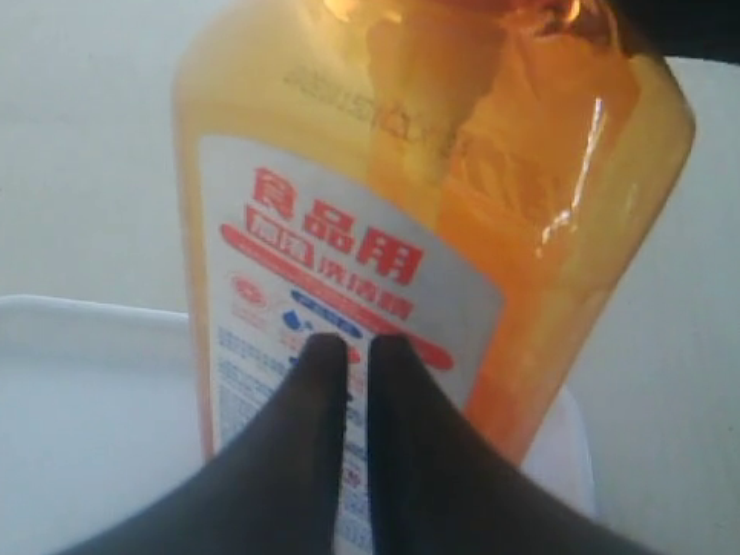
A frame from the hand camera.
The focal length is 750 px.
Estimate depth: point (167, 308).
The depth is 33 cm.

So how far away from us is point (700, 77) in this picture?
Roughly 47 cm.

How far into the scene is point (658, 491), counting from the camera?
I'd estimate 30 cm.

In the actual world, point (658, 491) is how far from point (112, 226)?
They're about 26 cm apart.

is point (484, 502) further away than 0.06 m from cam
Yes.

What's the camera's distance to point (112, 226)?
Estimated at 36 cm.

